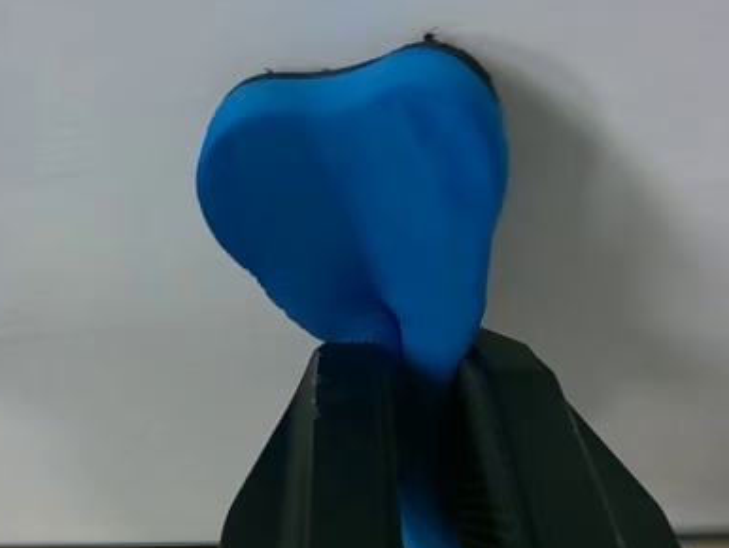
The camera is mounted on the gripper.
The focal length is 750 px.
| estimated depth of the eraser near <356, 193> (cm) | 8.0 |
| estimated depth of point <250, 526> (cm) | 6.4 |
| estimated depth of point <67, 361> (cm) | 12.9 |
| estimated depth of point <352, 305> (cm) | 8.7 |
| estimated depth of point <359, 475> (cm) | 6.6 |
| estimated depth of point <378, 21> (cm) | 8.1 |
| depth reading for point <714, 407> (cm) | 12.2 |
